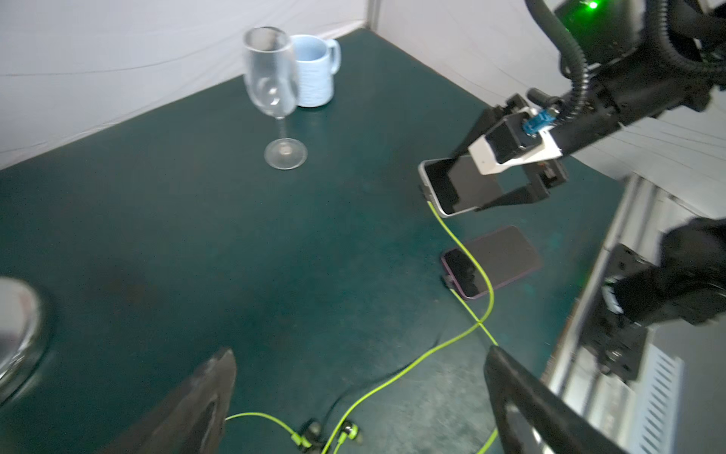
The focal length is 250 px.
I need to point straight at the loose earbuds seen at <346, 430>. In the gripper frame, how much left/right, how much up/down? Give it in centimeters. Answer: 1.3 centimeters left and 21.5 centimeters down
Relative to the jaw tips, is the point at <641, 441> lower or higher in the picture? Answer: lower
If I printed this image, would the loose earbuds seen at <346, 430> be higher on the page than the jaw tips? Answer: no
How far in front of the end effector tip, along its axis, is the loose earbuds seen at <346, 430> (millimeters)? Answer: around 81 millimeters
